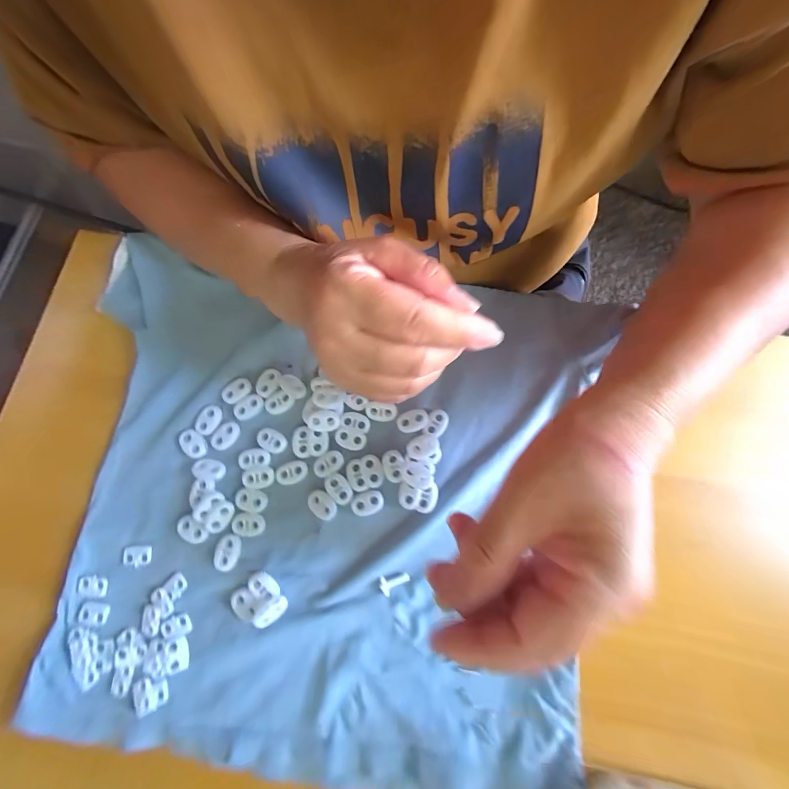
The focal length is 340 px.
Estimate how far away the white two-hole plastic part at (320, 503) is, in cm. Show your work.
Opposite edges: (310, 493), (334, 517)
Real size ≈ 2.3 cm
Apparent size = √((334 − 310)² + (517 − 493)²) = 34 px
Depth = focal length × real size ÷ apparent size = 340 × 2.3 ÷ 34 = 23.0 cm
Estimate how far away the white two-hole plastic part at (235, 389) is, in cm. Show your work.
Opposite edges: (223, 400), (250, 381)
Real size ≈ 2.4 cm
Apparent size = √((250 − 223)² + (400 − 381)²) = 33 px
Depth = focal length × real size ÷ apparent size = 340 × 2.4 ÷ 33 = 24.7 cm
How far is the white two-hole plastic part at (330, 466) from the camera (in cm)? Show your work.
Opposite edges: (314, 473), (342, 456)
Real size ≈ 2.3 cm
Apparent size = √((342 − 314)² + (473 − 456)²) = 33 px
Depth = focal length × real size ÷ apparent size = 340 × 2.3 ÷ 33 = 23.7 cm
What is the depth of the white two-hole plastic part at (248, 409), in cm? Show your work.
Opposite edges: (235, 417), (262, 399)
Real size ≈ 2.3 cm
Apparent size = √((262 − 235)² + (417 − 399)²) = 32 px
Depth = focal length × real size ÷ apparent size = 340 × 2.3 ÷ 32 = 24.4 cm
